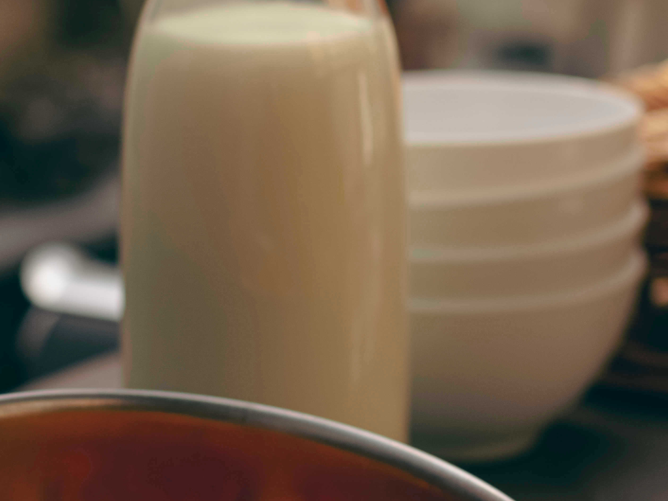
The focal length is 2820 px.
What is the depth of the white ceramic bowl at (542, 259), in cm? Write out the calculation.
Edges: (411, 287), (640, 238)
Real size ~ 8.0 cm
Size in pixels = sqrt((640 - 411)**2 + (287 - 238)**2) = 234 px
Depth = focal length * real size / size in pixels = 2820 * 8.0 / 234 = 96.4 cm
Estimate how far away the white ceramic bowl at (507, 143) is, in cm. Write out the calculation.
Edges: (405, 135), (638, 135)
Real size ~ 8.4 cm
Size in pixels = 638 - 405 = 233 px
Depth = focal length * real size / size in pixels = 2820 * 8.4 / 233 = 101.7 cm
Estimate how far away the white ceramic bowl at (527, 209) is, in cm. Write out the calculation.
Edges: (411, 233), (640, 192)
Real size ~ 7.9 cm
Size in pixels = sqrt((640 - 411)**2 + (233 - 192)**2) = 233 px
Depth = focal length * real size / size in pixels = 2820 * 7.9 / 233 = 95.6 cm
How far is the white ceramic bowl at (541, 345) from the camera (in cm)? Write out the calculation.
Edges: (411, 441), (641, 255)
Real size ~ 10.1 cm
Size in pixels = sqrt((641 - 411)**2 + (441 - 255)**2) = 296 px
Depth = focal length * real size / size in pixels = 2820 * 10.1 / 296 = 96.2 cm
